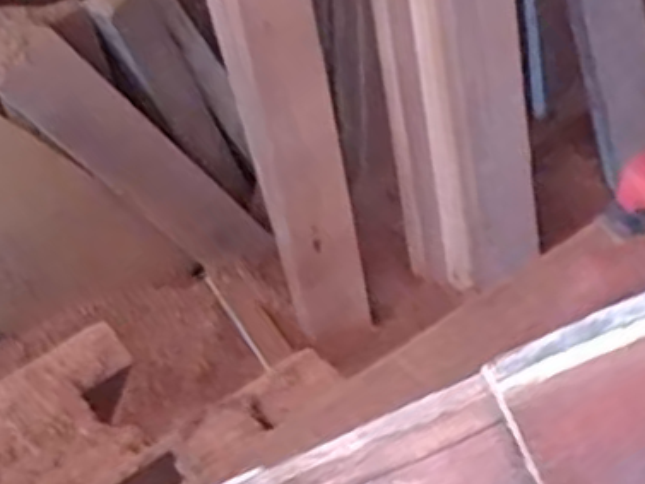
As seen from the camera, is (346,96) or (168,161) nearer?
(168,161)

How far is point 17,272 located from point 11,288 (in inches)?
0.92

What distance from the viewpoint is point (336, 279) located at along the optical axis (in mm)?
1432

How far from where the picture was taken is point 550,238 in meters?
1.653

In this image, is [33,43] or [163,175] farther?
[163,175]

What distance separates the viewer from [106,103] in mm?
1335

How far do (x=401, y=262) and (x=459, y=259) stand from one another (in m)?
0.221

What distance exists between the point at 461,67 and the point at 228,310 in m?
0.480

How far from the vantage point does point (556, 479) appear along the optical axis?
24.2 centimetres

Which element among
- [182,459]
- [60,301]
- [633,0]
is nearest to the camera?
[182,459]

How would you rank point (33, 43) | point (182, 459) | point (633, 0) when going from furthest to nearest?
point (633, 0) → point (33, 43) → point (182, 459)

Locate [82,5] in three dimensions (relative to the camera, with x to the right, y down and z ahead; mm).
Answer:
(-299, -295, 1239)

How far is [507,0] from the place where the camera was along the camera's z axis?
136.7 cm

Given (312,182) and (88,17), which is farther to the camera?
(312,182)

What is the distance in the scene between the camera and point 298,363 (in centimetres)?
58.8

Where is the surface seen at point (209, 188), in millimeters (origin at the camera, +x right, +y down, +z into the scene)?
(-169, -79, 1480)

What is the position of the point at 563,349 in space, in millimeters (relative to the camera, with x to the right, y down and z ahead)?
(63, 28, 254)

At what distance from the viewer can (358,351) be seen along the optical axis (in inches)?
57.15

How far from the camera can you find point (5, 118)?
1.246 m

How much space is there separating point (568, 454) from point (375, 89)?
1.407 meters

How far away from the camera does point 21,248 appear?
4.369 feet

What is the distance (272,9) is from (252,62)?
94 mm

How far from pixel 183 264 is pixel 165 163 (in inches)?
6.22
